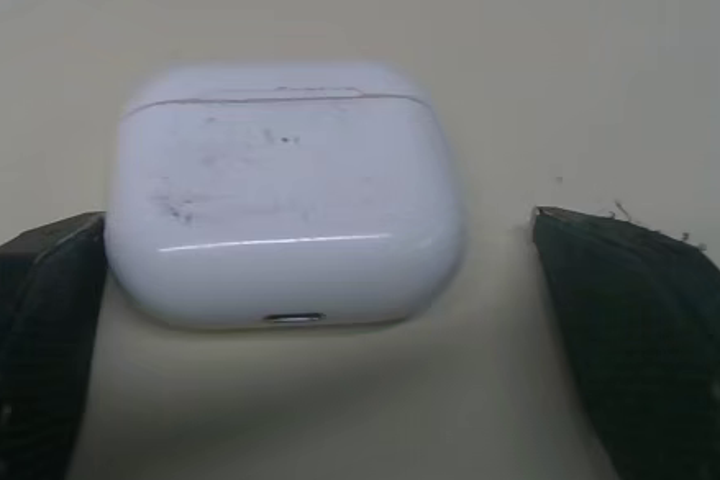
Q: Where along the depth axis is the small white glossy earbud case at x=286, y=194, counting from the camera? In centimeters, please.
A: 9
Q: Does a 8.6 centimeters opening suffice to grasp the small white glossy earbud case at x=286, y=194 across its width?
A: Yes.
